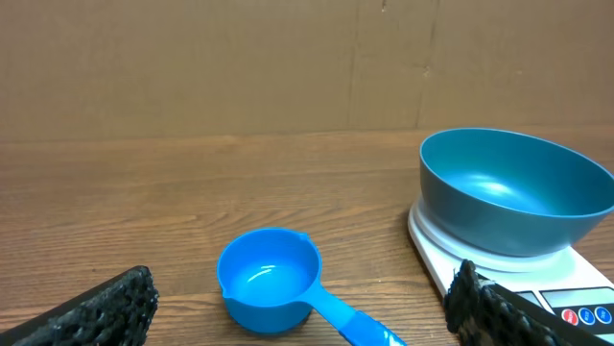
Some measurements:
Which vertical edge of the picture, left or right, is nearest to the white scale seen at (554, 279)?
Right.

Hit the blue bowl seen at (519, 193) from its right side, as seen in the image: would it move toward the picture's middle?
Yes.

